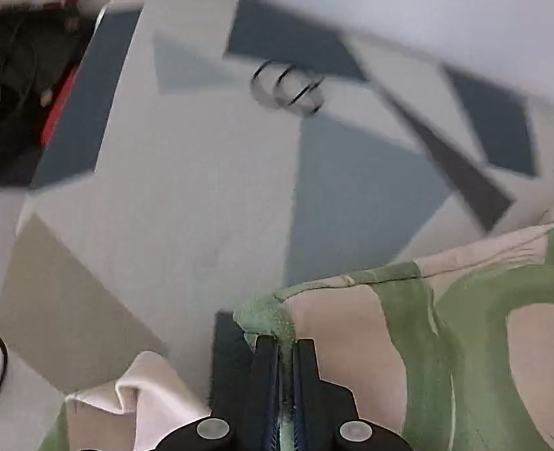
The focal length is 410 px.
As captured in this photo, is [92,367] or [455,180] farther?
[455,180]

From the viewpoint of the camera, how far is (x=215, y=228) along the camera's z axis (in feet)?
0.612

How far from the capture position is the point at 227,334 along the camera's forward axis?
6.38 inches

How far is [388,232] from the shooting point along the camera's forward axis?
0.699 feet

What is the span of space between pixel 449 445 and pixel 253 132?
7.17 inches

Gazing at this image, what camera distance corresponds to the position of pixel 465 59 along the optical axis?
0.333 meters

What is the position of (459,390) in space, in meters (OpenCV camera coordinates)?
(0.072, 0.064, 0.141)

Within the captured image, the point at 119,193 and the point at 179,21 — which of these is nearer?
the point at 119,193

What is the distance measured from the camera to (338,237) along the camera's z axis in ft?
0.667

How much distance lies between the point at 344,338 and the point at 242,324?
4.0 centimetres

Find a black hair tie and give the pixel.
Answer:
(290, 91)

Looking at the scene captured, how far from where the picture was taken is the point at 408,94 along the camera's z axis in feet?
0.942

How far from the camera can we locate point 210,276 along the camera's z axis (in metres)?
0.174

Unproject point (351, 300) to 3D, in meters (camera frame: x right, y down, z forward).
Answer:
(0.027, 0.027, 0.147)

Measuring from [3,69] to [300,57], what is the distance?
209 millimetres

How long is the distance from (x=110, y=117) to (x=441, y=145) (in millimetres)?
213

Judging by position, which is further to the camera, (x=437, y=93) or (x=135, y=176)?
(x=437, y=93)

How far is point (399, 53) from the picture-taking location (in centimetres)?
31.9
